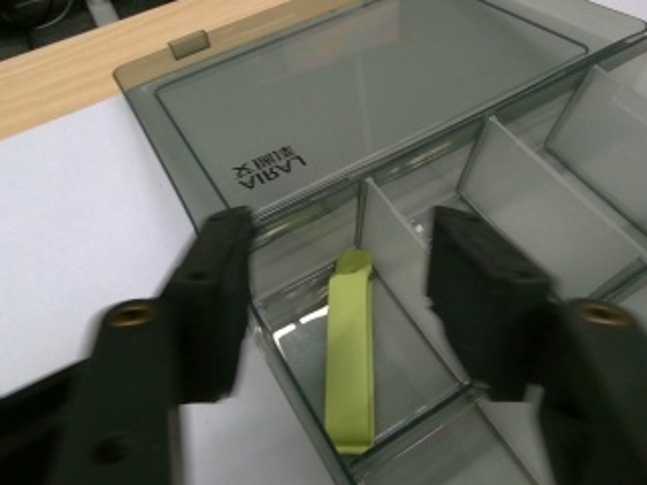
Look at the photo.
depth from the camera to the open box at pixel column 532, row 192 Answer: 14.1 centimeters
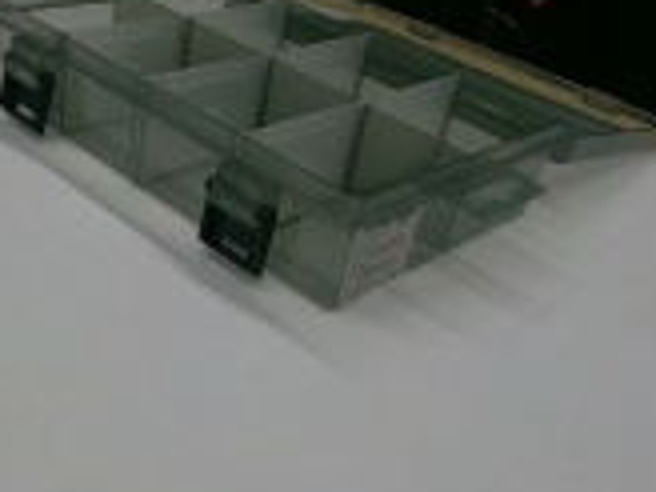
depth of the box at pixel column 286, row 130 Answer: 28.7 centimeters
